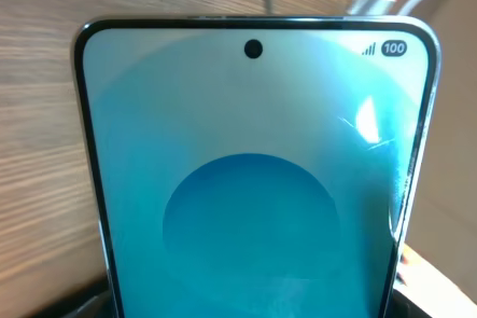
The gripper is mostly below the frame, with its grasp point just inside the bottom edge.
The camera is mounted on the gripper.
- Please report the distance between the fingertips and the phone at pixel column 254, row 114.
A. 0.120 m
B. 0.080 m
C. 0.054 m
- C
